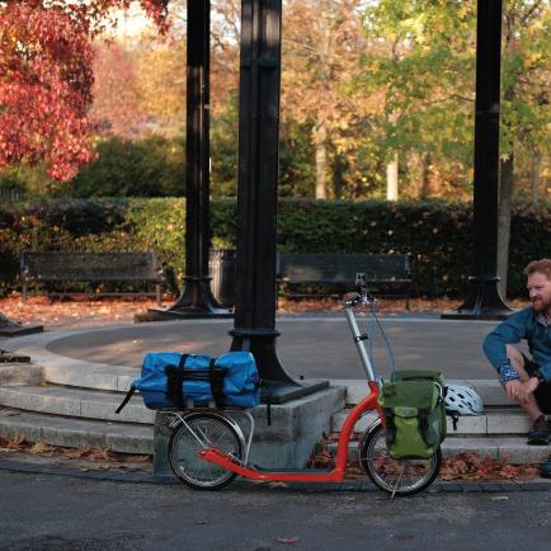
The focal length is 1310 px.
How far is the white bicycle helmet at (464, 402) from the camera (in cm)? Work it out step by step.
Edges: (444, 400), (482, 400)
Physical span: about 25.4 cm
Span in pixels = 482 - 444 = 38 px
Depth = focal length * physical span / span in pixels = 1310 * 25.4 / 38 = 875.6 cm
